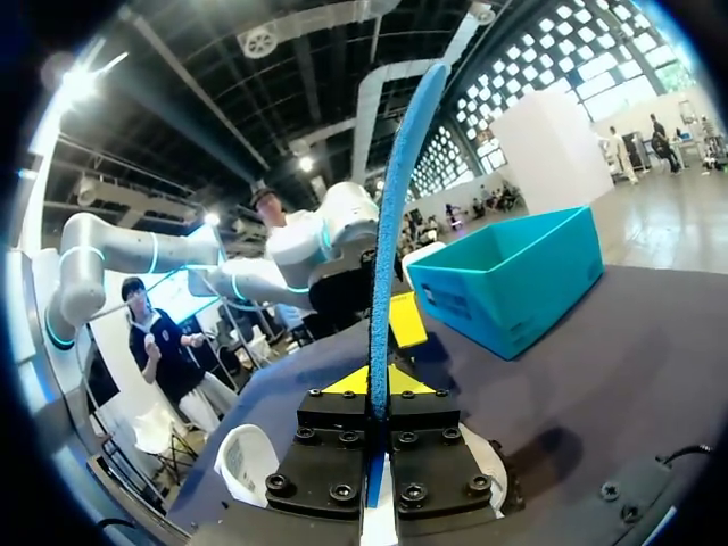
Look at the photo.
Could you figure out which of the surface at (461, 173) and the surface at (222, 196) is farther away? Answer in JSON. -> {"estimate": "surface at (461, 173)"}
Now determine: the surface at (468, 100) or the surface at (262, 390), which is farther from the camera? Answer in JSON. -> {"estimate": "surface at (468, 100)"}
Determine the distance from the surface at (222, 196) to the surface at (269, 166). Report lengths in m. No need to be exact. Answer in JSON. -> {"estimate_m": 1.7}
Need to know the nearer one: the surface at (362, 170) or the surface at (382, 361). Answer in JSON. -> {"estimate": "surface at (382, 361)"}
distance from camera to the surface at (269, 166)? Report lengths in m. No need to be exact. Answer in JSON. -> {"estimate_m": 5.7}
